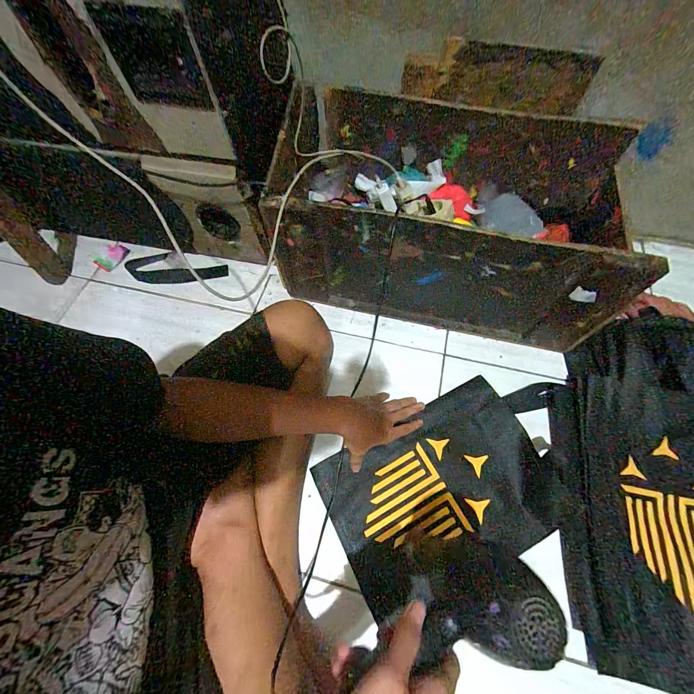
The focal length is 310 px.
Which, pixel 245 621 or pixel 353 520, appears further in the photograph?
pixel 353 520

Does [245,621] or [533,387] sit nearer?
[245,621]

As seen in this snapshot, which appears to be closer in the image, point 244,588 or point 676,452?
point 244,588

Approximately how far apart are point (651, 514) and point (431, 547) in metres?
0.334

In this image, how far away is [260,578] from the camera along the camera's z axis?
37.9cm

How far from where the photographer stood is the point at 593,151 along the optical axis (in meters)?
0.570

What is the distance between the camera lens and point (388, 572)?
1.440ft

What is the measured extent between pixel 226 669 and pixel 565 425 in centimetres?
57.8

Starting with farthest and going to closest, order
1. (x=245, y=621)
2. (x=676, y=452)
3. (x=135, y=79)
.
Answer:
(x=676, y=452), (x=135, y=79), (x=245, y=621)

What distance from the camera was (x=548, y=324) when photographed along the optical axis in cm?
53.8

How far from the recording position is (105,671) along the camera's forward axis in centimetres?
25.6

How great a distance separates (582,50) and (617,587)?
810mm

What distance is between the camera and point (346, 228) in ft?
1.571

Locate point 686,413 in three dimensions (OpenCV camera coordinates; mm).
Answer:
(559, 110, 507)

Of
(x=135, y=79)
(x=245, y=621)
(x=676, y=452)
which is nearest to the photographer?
(x=245, y=621)

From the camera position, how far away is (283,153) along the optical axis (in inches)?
21.40

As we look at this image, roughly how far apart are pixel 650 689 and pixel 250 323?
71.8 centimetres

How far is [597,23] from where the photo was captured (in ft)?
1.507

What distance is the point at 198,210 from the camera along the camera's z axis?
0.588m

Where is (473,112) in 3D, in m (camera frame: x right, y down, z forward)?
(0.234, -0.435, 0.571)

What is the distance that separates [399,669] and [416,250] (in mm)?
483

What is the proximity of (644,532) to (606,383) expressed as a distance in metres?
0.226

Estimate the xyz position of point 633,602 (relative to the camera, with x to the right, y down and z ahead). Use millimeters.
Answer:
(392, 350, 422)
